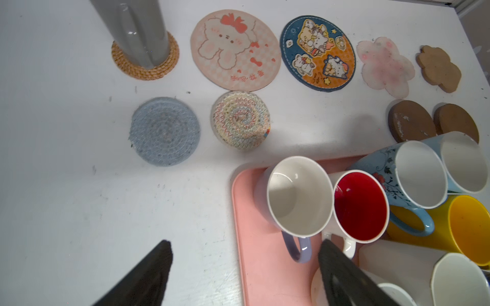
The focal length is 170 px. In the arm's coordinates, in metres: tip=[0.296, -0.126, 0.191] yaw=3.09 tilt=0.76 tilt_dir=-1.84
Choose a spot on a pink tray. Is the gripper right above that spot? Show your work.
Pink tray: pixel (254, 264)
Where the gripper would land: (220, 217)
Offset right in the picture ≈ 0.052 m
Offset up in the picture ≈ -0.063 m
Picture right, in the arm's axes = (cos(yaw), sin(yaw)) = (cos(3.09), sin(3.09)) = (-0.999, 0.052)
Picture up, in the arm's axes = (-sin(yaw), cos(yaw)) = (-0.052, -0.999)
Move = offset right × picture right + offset up × picture up = 0.052 × (-0.999, 0.052) + (-0.063) × (-0.052, -0.999) = (-0.049, 0.066) m
Target = tip + move = (0.296, -0.126) + (-0.049, 0.066) = (0.247, -0.060) m
Length of the move = √((-0.049)² + 0.066²) = 0.082 m
Lined up (within 0.02 m)? 0.082 ≥ 0.02, so no
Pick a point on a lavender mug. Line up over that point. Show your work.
Lavender mug: pixel (296, 195)
Where the gripper would land: (220, 217)
Offset right in the picture ≈ 0.123 m
Offset up in the picture ≈ 0.029 m
Picture right, in the arm's axes = (cos(yaw), sin(yaw)) = (cos(3.09), sin(3.09)) = (-0.999, 0.052)
Picture up, in the arm's axes = (-sin(yaw), cos(yaw)) = (-0.052, -0.999)
Move = offset right × picture right + offset up × picture up = 0.123 × (-0.999, 0.052) + 0.029 × (-0.052, -0.999) = (-0.124, -0.023) m
Target = tip + move = (0.296, -0.126) + (-0.124, -0.023) = (0.172, -0.149) m
Length of the move = √((-0.124)² + (-0.023)²) = 0.126 m
Lined up already (within 0.02 m)? 0.126 ≥ 0.02, so no
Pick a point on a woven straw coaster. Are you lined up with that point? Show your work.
Woven straw coaster: pixel (144, 74)
Where the gripper would land: (220, 217)
Offset right in the picture ≈ -0.135 m
Offset up in the picture ≈ 0.217 m
Picture right, in the arm's axes = (cos(yaw), sin(yaw)) = (cos(3.09), sin(3.09)) = (-0.999, 0.052)
Picture up, in the arm's axes = (-sin(yaw), cos(yaw)) = (-0.052, -0.999)
Move = offset right × picture right + offset up × picture up = -0.135 × (-0.999, 0.052) + 0.217 × (-0.052, -0.999) = (0.124, -0.224) m
Target = tip + move = (0.296, -0.126) + (0.124, -0.224) = (0.420, -0.350) m
Length of the move = √(0.124² + (-0.224)²) = 0.256 m
Lined up (within 0.02 m)? 0.256 ≥ 0.02, so no
